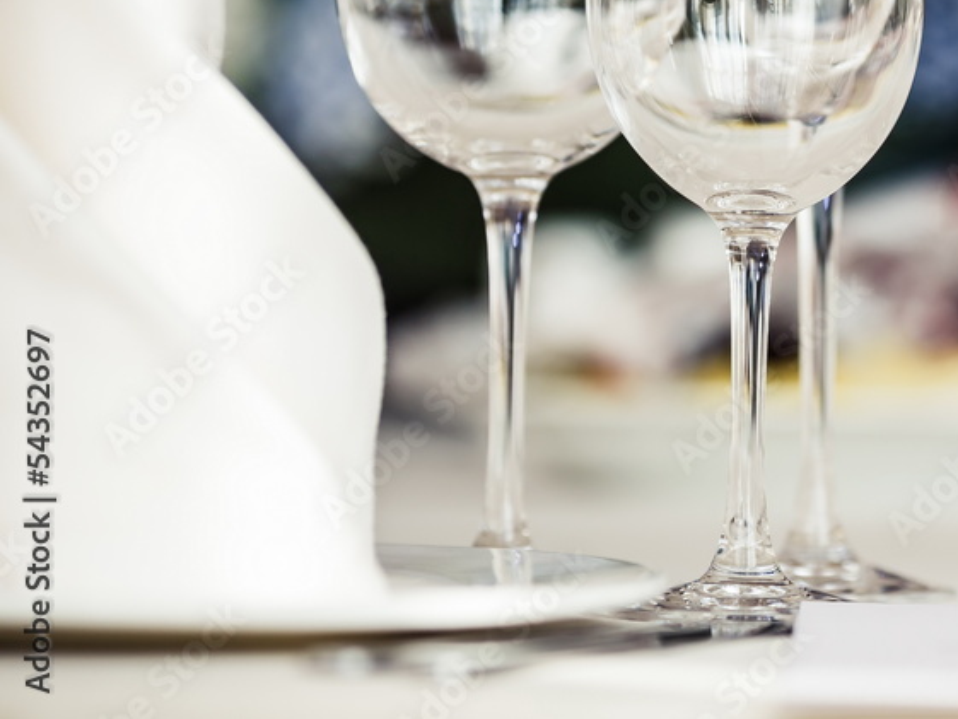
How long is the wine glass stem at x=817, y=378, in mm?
Approx. 89 millimeters.
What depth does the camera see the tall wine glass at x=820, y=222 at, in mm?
Approx. 782 millimeters.
